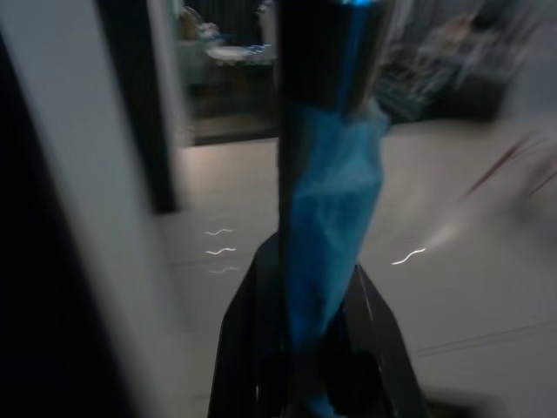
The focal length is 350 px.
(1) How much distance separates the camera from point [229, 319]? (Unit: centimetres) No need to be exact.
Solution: About 7 cm from the camera.
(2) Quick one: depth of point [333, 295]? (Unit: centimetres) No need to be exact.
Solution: About 7 cm from the camera.
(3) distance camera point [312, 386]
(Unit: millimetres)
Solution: Approximately 73 mm.
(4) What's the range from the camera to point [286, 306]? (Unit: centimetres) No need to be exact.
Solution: Looks like 7 cm.
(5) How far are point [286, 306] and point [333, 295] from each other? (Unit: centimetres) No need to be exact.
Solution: 1 cm or so.
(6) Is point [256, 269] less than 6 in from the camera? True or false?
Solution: True.
